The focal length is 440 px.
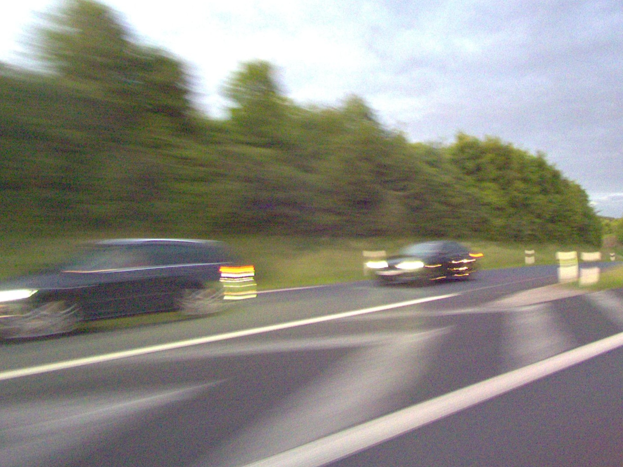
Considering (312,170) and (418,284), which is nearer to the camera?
(418,284)

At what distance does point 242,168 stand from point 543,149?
151 feet

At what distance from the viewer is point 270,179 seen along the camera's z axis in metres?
20.6

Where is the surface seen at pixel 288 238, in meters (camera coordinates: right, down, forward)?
(-1.08, 0.23, 20.78)

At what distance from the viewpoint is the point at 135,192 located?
17.5 m

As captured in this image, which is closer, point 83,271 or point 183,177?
point 83,271

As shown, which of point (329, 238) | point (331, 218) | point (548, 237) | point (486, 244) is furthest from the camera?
point (548, 237)

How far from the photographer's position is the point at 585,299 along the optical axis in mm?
9845

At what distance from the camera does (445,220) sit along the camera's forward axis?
3125 centimetres

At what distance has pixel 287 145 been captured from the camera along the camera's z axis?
79.6ft

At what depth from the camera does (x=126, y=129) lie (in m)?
18.8

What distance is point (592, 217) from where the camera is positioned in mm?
60847

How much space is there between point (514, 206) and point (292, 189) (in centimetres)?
2627

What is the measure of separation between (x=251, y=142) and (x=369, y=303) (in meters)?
15.5

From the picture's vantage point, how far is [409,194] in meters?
28.9

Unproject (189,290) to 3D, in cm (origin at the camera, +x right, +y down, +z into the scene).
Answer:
(-222, 101, 818)

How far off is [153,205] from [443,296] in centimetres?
1226

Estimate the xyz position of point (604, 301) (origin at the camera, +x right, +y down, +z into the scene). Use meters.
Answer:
(6.59, 1.48, 9.47)

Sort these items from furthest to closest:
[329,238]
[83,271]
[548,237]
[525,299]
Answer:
1. [548,237]
2. [329,238]
3. [525,299]
4. [83,271]

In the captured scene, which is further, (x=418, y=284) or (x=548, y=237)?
(x=548, y=237)

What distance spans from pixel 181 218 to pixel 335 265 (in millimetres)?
6537

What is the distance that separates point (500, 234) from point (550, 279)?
23.7 metres

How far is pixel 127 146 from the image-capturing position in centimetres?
1862
